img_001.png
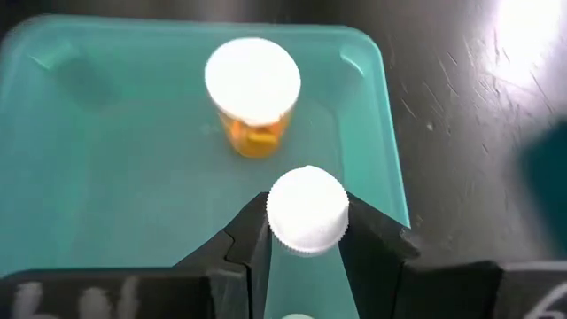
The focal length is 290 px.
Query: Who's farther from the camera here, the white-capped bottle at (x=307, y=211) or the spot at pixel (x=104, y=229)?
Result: The spot at pixel (x=104, y=229)
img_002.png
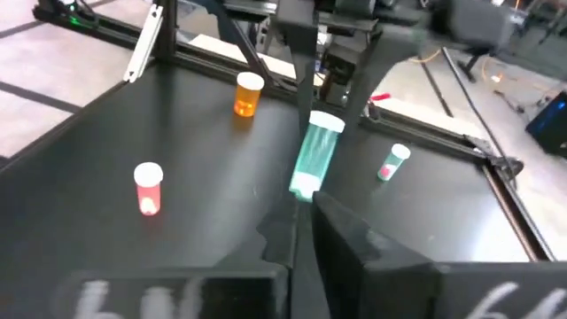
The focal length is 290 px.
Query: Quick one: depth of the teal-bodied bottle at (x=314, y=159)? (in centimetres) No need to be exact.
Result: About 20 cm
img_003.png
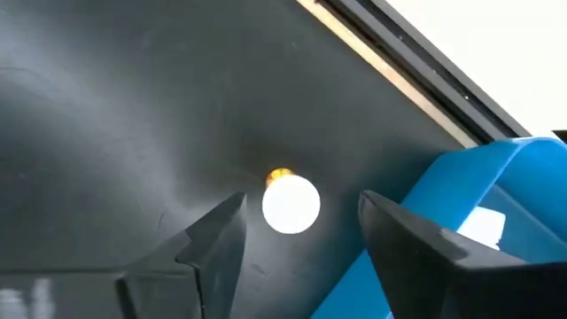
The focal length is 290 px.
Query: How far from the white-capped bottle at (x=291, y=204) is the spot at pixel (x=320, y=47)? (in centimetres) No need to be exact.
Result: About 11 cm
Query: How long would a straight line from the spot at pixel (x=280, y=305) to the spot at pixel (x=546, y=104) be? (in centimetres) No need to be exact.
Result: About 24 cm
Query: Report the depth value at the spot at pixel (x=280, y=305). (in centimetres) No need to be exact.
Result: About 20 cm
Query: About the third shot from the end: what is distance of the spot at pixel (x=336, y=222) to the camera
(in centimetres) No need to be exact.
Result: About 10 cm
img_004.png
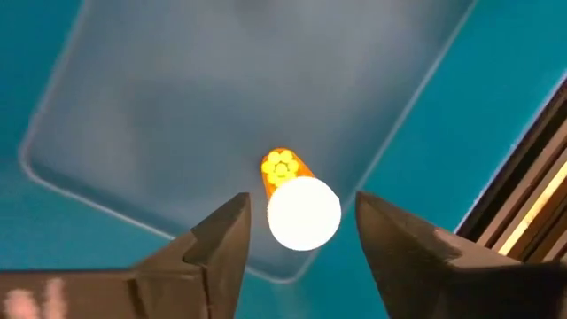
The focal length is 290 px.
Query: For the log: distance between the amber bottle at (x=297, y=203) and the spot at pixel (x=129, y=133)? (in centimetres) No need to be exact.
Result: About 10 cm
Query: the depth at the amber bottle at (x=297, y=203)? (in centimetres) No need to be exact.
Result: About 11 cm
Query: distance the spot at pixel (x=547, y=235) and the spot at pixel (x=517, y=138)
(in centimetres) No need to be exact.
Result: About 14 cm
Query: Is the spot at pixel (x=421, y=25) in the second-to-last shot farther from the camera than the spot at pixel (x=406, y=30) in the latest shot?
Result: Yes
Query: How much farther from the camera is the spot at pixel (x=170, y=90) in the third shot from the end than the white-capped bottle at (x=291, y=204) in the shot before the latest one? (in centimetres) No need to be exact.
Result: 39 cm
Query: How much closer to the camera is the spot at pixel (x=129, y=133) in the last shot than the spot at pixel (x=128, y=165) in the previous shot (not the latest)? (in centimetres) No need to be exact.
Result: 4 cm
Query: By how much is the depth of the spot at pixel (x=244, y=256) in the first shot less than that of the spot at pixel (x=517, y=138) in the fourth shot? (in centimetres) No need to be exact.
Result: 4 cm
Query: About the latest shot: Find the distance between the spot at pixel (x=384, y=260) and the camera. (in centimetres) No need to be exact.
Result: About 8 cm
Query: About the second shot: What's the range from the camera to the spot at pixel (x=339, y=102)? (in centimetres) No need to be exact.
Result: About 60 cm
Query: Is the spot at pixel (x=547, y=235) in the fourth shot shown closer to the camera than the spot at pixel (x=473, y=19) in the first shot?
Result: Yes
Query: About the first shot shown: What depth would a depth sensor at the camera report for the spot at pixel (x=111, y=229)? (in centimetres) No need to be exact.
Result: About 18 cm
